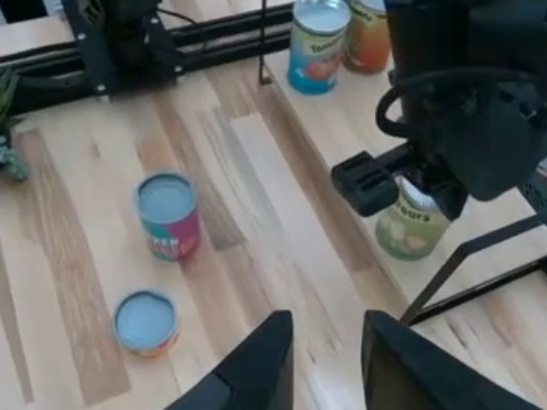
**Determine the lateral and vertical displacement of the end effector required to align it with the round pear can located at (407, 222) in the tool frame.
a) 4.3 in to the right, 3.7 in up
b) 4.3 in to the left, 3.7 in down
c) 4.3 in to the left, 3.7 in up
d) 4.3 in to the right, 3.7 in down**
d) 4.3 in to the right, 3.7 in down

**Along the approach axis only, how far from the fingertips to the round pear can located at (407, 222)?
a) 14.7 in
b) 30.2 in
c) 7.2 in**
a) 14.7 in

